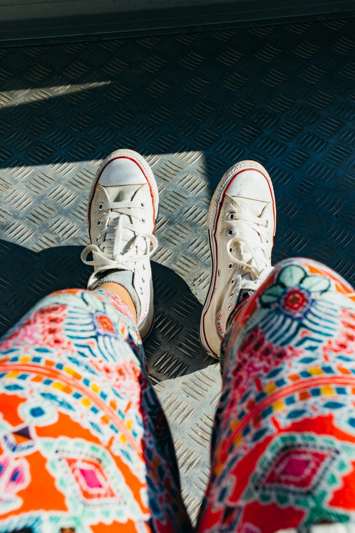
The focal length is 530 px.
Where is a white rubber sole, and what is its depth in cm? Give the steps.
Location: (213, 227)
Edge pixels: (202, 346), (240, 162)
Size in pixels = √((240 − 202)² + (346 − 162)²) = 188 px
True size ≈ 25.3 cm
Distance from the camera = focal length × true size / size in pixels = 530 × 25.3 / 188 = 71.3 cm
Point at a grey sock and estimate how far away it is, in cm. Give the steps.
Location: (122, 281)
Edge pixels: (105, 270), (140, 302)
Size in pixels = √((140 − 105)² + (302 − 270)²) = 47 px
True size ≈ 5.4 cm
Distance from the camera = focal length × true size / size in pixels = 530 × 5.4 / 47 = 60.9 cm
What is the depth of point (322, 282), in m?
0.414
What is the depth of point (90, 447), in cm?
36.6
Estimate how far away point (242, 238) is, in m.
0.660
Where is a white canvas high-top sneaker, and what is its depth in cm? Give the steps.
Location: (236, 246)
Edge pixels: (214, 356), (254, 161)
Size in pixels = √((254 − 214)² + (356 − 161)²) = 199 px
True size ≈ 25.3 cm
Distance from the camera = focal length × true size / size in pixels = 530 × 25.3 / 199 = 67.4 cm
